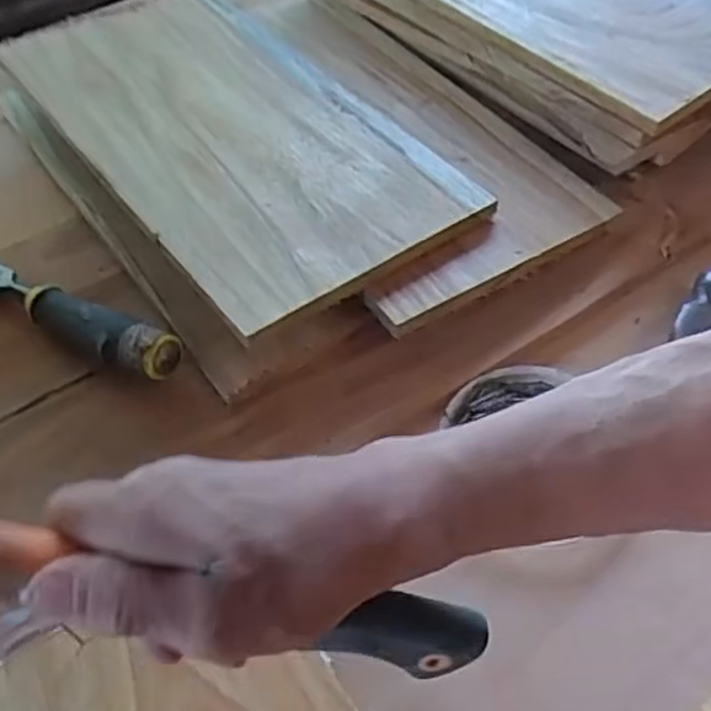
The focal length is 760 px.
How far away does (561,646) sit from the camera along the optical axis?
0.42 metres

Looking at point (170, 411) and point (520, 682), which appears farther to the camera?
point (170, 411)

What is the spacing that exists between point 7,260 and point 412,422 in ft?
1.14

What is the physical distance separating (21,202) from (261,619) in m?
0.50

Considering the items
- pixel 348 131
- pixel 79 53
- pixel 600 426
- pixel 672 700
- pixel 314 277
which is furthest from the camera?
pixel 79 53

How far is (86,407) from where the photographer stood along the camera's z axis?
50.7 cm

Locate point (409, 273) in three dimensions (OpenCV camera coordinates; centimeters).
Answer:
(3.6, -5.5, 51.5)

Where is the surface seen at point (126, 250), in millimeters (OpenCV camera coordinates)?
(-169, -77, 567)

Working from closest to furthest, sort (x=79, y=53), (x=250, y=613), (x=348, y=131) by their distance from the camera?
(x=250, y=613) → (x=348, y=131) → (x=79, y=53)

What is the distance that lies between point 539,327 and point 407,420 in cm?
11.6

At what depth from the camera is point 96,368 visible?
0.53 metres

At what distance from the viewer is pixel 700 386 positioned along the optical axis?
0.969ft

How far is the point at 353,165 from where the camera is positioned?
1.877 feet

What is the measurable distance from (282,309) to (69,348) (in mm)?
160

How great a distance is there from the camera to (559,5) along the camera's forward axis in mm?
645

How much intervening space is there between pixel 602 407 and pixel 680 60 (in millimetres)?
415

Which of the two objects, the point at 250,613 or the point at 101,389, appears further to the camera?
the point at 101,389

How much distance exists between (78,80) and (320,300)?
0.32 meters

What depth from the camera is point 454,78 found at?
68.4cm

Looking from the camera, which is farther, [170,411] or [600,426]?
[170,411]

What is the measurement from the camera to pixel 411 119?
628 millimetres

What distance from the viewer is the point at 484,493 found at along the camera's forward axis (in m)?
0.28

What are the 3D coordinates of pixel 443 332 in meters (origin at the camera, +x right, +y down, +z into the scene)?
(0.059, -0.015, 0.514)
